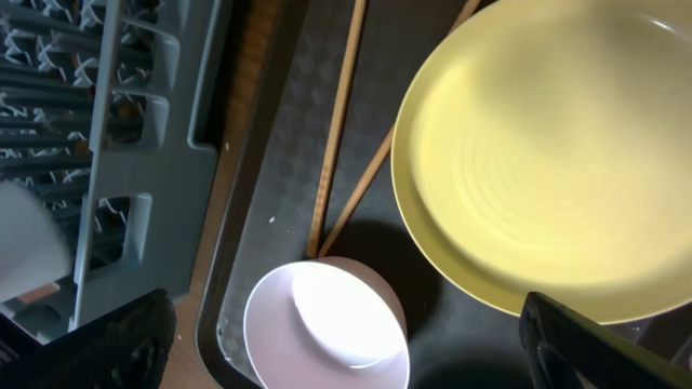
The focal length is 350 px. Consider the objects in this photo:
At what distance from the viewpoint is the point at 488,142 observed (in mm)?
218

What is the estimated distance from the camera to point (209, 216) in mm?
306

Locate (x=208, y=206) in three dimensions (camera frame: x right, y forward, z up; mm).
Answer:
(-117, 305, -12)

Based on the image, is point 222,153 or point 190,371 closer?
point 222,153

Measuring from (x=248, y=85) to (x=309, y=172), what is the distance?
0.085 metres

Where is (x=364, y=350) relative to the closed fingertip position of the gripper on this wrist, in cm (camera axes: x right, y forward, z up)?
(1.7, 17.4, -8.7)

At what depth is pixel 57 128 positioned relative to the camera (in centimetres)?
34.0

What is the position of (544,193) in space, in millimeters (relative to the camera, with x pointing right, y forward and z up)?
(122, 210, -1)

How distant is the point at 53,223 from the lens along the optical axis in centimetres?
23.8

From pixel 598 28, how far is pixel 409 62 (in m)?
0.104

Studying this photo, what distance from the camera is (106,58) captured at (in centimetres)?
19.0

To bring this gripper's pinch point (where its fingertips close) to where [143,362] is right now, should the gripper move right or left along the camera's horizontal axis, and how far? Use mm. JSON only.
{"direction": "left", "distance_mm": 47}

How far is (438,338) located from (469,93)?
168 mm

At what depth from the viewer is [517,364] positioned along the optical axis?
0.230m

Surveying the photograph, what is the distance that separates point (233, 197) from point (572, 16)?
10.20 inches

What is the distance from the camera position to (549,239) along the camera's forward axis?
0.698 feet

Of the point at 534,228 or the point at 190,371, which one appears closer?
the point at 534,228

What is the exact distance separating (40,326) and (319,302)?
0.212 metres

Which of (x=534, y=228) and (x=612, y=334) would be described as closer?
(x=612, y=334)

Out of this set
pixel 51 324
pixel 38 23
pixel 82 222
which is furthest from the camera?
pixel 38 23

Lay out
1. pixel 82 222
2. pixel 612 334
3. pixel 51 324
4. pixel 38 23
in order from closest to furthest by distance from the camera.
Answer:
pixel 612 334, pixel 82 222, pixel 51 324, pixel 38 23

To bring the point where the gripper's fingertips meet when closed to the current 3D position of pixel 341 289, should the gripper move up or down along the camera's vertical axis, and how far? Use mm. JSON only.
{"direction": "down", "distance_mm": 39}

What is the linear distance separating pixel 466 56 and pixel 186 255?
0.269m

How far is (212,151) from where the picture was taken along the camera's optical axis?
0.930 feet

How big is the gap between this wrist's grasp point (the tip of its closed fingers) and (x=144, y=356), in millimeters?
48

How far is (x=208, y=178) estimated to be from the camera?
0.292 m

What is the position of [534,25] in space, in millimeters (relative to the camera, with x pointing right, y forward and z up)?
(108, 195, 94)
